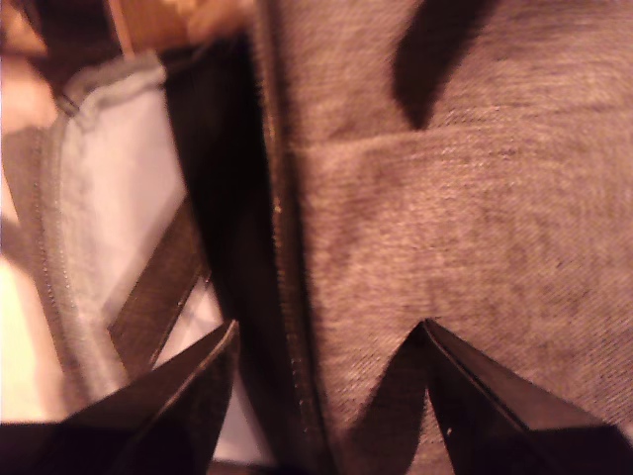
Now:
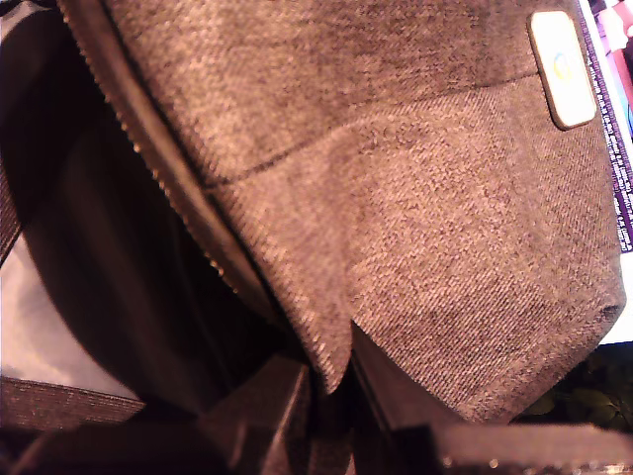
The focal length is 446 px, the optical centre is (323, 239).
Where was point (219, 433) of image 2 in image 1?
on the gripper
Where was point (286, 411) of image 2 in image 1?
on the gripper
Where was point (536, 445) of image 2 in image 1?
on the gripper
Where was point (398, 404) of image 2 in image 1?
on the gripper
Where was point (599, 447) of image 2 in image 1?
on the gripper
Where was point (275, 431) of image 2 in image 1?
on the gripper
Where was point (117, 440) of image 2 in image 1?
on the gripper
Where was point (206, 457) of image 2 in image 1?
on the gripper
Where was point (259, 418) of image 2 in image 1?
on the gripper
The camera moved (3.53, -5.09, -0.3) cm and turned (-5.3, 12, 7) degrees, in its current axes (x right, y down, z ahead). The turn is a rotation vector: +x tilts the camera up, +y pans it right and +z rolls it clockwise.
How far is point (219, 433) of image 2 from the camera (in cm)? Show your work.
Same point in image 1: it moves with the camera, so can't triangulate
Depth by eye ≈ 5.6 cm
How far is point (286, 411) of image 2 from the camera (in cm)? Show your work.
Same point in image 1: it moves with the camera, so can't triangulate
Depth by eye ≈ 8.2 cm
